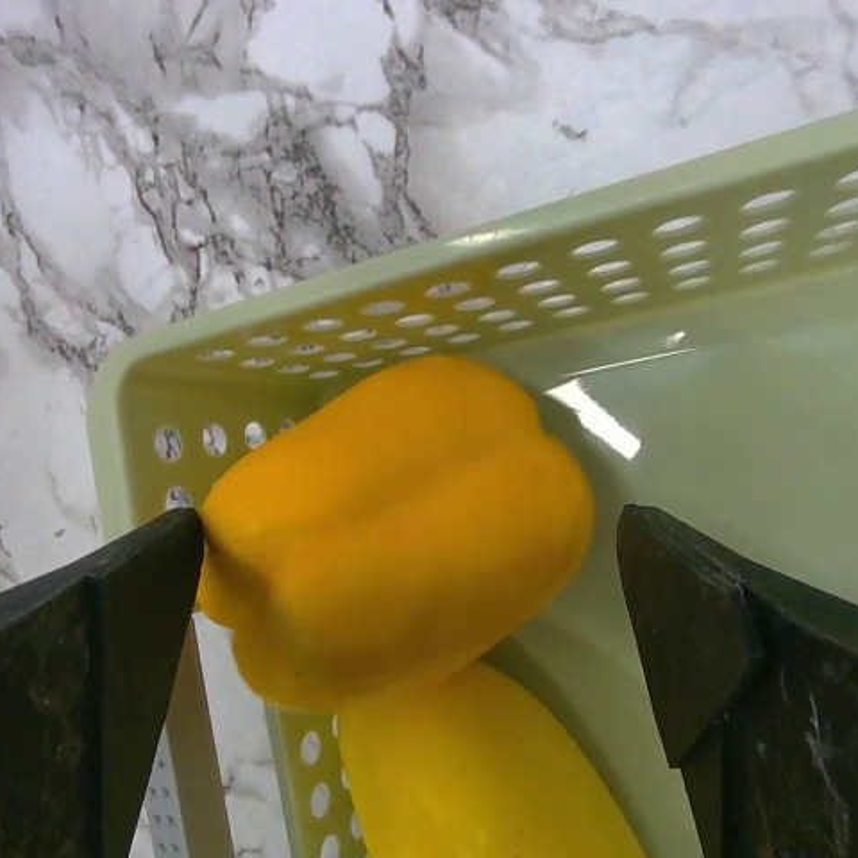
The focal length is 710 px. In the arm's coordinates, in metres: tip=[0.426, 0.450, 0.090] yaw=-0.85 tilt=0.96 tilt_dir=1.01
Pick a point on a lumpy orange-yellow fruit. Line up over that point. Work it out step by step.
Lumpy orange-yellow fruit: at (388, 537)
Spot straight below the gripper: (409, 518)
Error right in the image ≈ 0.000 m
Error up in the image ≈ -0.003 m
Image right, in the arm's axes = (cos(yaw), sin(yaw)) = (cos(-0.85), sin(-0.85)) = (0.660, -0.751)
Image up, in the arm's axes = (-sin(yaw), cos(yaw)) = (0.751, 0.660)
Move = error right × image right + error up × image up = 0.000 × (0.660, -0.751) + (-0.003) × (0.751, 0.660) = (-0.002, -0.002) m
Target = tip + move = (0.426, 0.450) + (-0.002, -0.002) = (0.424, 0.448) m
Distance to move = √((-0.002)² + (-0.002)²) = 0.003 m
Lined up before moving (within 0.02 m)? 0.003 < 0.02, so yes
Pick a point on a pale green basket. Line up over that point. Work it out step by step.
Pale green basket: at (765, 326)
Spot straight below the gripper: (409, 518)
Error right in the image ≈ 0.073 m
Error up in the image ≈ 0.045 m
Image right, in the arm's axes = (cos(yaw), sin(yaw)) = (cos(-0.85), sin(-0.85)) = (0.660, -0.751)
Image up, in the arm's axes = (-sin(yaw), cos(yaw)) = (0.751, 0.660)
Move = error right × image right + error up × image up = 0.073 × (0.660, -0.751) + 0.045 × (0.751, 0.660) = (0.082, -0.025) m
Target = tip + move = (0.426, 0.450) + (0.082, -0.025) = (0.508, 0.425) m
Distance to move = √(0.082² + (-0.025)²) = 0.086 m
Lined up before moving (within 0.02 m)? 0.086 ≥ 0.02, so no
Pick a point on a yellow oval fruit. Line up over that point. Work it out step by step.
Yellow oval fruit: at (463, 769)
Spot straight below the gripper: (409, 518)
Error right in the image ≈ 0.005 m
Error up in the image ≈ -0.059 m
Image right, in the arm's axes = (cos(yaw), sin(yaw)) = (cos(-0.85), sin(-0.85)) = (0.660, -0.751)
Image up, in the arm's axes = (-sin(yaw), cos(yaw)) = (0.751, 0.660)
Move = error right × image right + error up × image up = 0.005 × (0.660, -0.751) + (-0.059) × (0.751, 0.660) = (-0.041, -0.043) m
Target = tip + move = (0.426, 0.450) + (-0.041, -0.043) = (0.385, 0.407) m
Distance to move = √((-0.041)² + (-0.043)²) = 0.059 m
Lined up before moving (within 0.02 m)? 0.059 ≥ 0.02, so no
